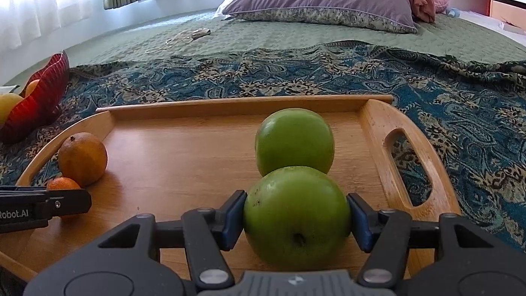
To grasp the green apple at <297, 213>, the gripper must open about 4 centimetres.
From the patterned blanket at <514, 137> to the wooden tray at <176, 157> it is 36 centimetres.
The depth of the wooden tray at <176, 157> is 24 centimetres.
